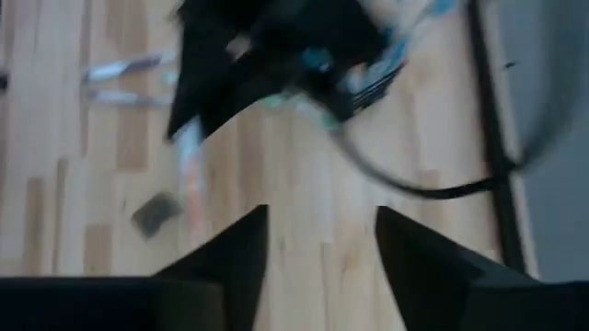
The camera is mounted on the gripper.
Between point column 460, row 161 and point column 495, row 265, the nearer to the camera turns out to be point column 495, row 265.
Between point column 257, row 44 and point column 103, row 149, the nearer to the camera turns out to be point column 257, row 44.
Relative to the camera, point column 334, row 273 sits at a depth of 41 centimeters.
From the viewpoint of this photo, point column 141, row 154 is 43 centimeters away.
